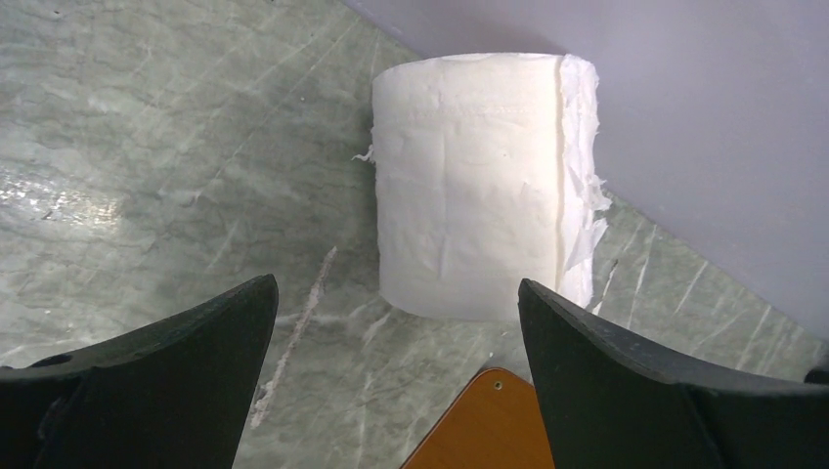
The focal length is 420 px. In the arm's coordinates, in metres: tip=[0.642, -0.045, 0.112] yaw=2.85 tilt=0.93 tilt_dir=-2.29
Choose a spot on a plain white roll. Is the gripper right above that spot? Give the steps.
Plain white roll: pixel (491, 197)
Going straight down, the gripper lands at: (322, 258)
Offset right in the image ≈ 0.035 m
Offset up in the image ≈ 0.032 m
Image right, in the arm's axes = (cos(yaw), sin(yaw)) = (cos(2.85), sin(2.85)) = (-0.958, 0.287)
Image up, in the arm's axes = (-sin(yaw), cos(yaw)) = (-0.287, -0.958)
Move = offset right * image right + offset up * image up = 0.035 * (-0.958, 0.287) + 0.032 * (-0.287, -0.958) = (-0.043, -0.021) m
New position = tip + move = (0.642, -0.045) + (-0.043, -0.021) = (0.599, -0.066) m
Length of the move = sqrt((-0.043)^2 + (-0.021)^2) = 0.048 m
Lined up (within 0.02 m)? 0.048 >= 0.02, so no
